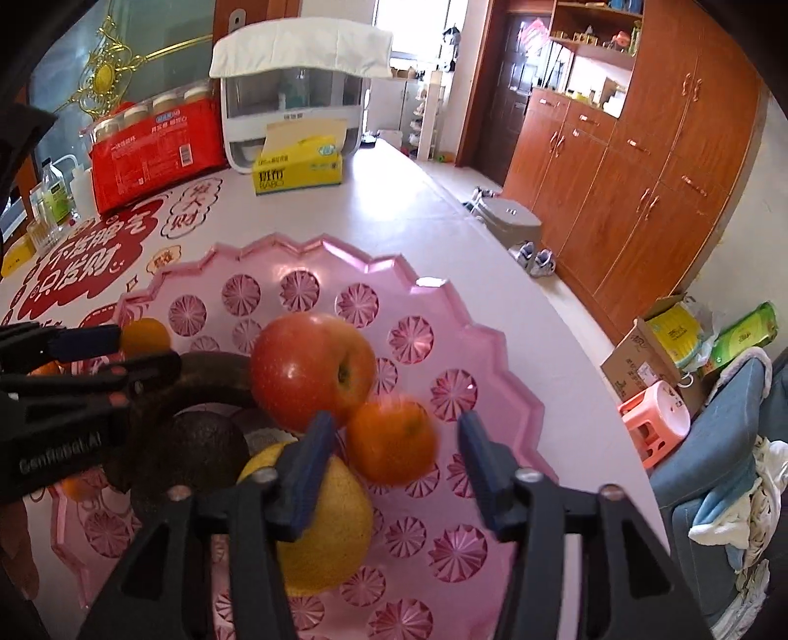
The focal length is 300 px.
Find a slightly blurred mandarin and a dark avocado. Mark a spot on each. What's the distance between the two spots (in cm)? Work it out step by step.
Slightly blurred mandarin: at (394, 442), depth ~ 12.7 cm
Dark avocado: at (197, 458), depth ~ 10.9 cm
Gap in the image plane ~ 9.2 cm
Depth gap = 12.7 - 10.9 = 1.8 cm
Distance = sqrt(gap in the image plane**2 + depth gap**2) = sqrt(9.2**2 + 1.8**2) = 9.4 cm
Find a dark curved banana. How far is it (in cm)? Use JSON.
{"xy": [211, 368], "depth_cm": 15.2}
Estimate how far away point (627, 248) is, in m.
1.122
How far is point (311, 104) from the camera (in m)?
0.378
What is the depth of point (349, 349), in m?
0.150
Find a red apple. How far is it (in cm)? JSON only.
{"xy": [310, 368], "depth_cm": 13.6}
